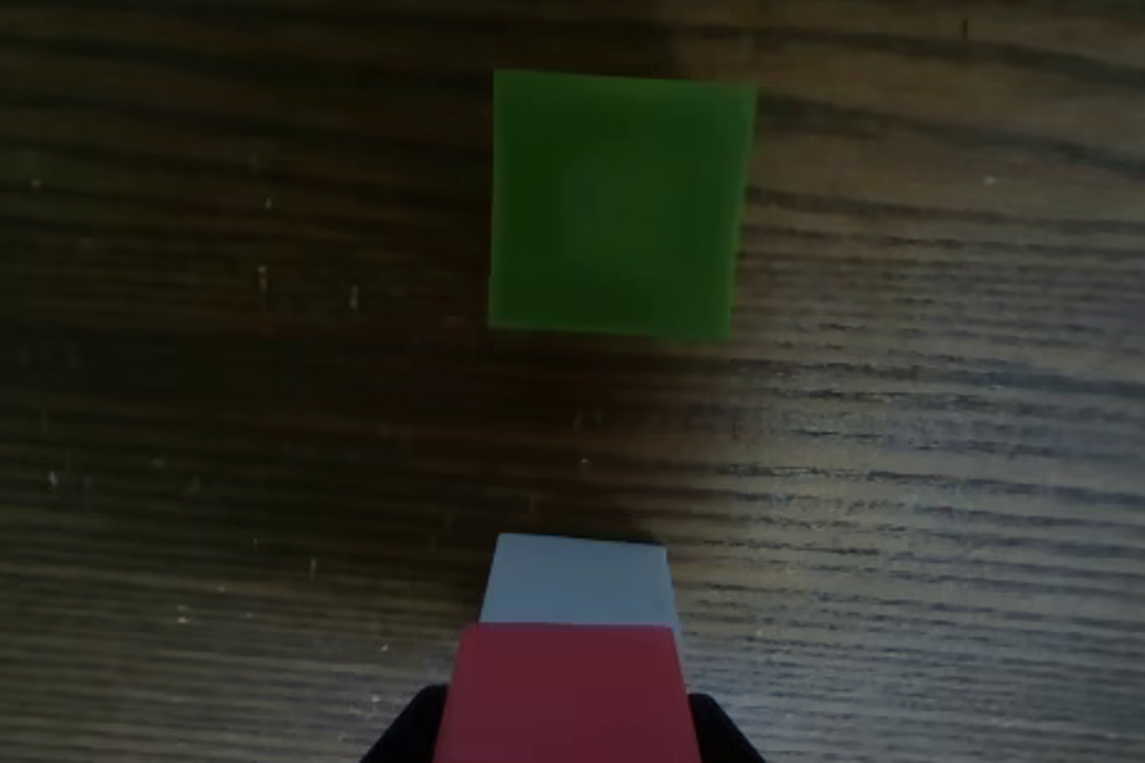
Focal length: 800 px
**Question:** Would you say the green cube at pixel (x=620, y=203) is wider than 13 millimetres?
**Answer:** Yes.

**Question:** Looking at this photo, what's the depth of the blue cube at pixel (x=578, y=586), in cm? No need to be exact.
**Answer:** 11 centimetres.

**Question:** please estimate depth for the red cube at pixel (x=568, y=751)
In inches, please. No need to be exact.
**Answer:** 3 inches.

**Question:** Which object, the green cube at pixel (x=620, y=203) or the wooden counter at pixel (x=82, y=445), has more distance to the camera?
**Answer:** The wooden counter.

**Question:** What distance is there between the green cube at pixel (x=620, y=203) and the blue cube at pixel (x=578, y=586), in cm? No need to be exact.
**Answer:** 5 centimetres.

